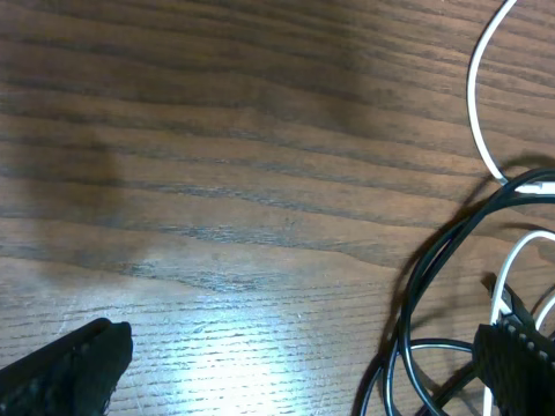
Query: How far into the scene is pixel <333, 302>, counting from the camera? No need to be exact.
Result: 6 inches.
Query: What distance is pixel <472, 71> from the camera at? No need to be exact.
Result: 6 inches.
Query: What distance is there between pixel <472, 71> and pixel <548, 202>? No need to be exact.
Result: 3 inches.
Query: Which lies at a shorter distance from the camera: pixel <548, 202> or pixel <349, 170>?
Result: Pixel <349, 170>.
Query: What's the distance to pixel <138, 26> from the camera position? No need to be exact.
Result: 5 inches.
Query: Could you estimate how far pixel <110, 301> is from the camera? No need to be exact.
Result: 5 inches.
